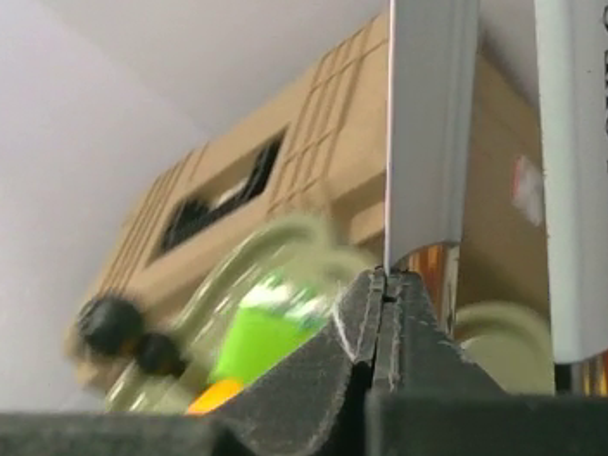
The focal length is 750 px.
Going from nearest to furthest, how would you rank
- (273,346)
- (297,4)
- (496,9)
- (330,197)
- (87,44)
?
(273,346) < (330,197) < (496,9) < (297,4) < (87,44)

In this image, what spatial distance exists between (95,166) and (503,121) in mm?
515

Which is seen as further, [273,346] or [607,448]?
[273,346]

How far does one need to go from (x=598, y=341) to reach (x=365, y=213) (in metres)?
0.35

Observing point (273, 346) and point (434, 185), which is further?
point (273, 346)

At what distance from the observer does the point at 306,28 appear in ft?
2.41

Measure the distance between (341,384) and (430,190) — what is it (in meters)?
0.06

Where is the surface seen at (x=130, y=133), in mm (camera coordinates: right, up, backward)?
(-203, 114, -936)

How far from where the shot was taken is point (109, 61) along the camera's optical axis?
36.67 inches

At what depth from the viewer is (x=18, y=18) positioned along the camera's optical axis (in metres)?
0.88

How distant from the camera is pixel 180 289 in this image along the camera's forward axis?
610 millimetres

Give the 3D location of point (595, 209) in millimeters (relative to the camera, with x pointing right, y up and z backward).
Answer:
(54, 3, -132)

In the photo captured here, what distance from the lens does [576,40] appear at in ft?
0.40

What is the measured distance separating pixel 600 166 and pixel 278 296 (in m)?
0.17

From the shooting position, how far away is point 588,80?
0.12 metres

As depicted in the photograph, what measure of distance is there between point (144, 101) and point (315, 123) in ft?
1.43

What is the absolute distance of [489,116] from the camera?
570 mm

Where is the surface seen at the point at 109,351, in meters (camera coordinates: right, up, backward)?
(-0.076, -0.049, -0.320)

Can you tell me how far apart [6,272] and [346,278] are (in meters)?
0.62

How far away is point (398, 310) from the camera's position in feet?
0.38

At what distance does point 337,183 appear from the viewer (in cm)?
48.6

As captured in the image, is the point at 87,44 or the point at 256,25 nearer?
the point at 256,25

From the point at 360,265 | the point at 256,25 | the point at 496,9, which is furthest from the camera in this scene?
the point at 256,25
